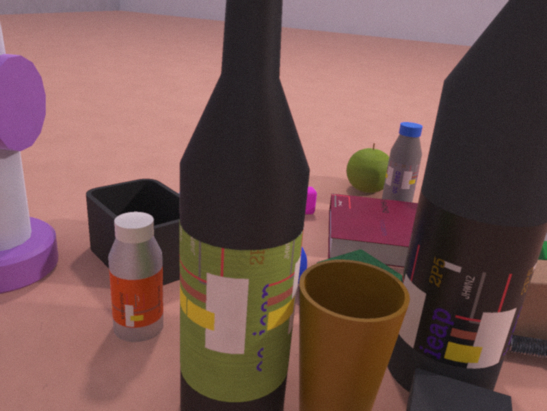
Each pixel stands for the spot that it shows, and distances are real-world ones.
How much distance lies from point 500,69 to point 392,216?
0.350 metres

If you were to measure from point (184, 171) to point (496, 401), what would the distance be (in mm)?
265

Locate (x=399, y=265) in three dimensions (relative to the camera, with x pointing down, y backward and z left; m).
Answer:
(0.069, -0.565, -0.145)

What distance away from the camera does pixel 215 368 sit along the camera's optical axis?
0.303 meters

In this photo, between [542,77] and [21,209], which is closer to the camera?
[542,77]

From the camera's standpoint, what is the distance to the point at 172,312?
17.99 inches

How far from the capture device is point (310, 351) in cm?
31.3

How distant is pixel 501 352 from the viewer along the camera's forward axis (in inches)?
14.25

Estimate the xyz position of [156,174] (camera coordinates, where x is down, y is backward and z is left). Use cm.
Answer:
(-4.9, -77.3, 18.3)

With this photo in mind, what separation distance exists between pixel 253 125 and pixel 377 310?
0.551 ft

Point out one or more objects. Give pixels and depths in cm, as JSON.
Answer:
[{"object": "bottle", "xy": [403, 164], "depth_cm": 67.0}, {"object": "cup", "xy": [343, 342], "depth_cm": 29.3}]

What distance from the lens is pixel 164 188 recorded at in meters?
0.555

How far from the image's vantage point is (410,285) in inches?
14.51

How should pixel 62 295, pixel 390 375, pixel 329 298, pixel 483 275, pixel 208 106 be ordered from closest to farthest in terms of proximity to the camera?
pixel 208 106, pixel 483 275, pixel 329 298, pixel 390 375, pixel 62 295

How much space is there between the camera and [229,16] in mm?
247

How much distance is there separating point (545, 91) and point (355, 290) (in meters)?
0.174

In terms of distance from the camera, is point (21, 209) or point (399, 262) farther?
point (399, 262)

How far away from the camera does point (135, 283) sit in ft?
1.287
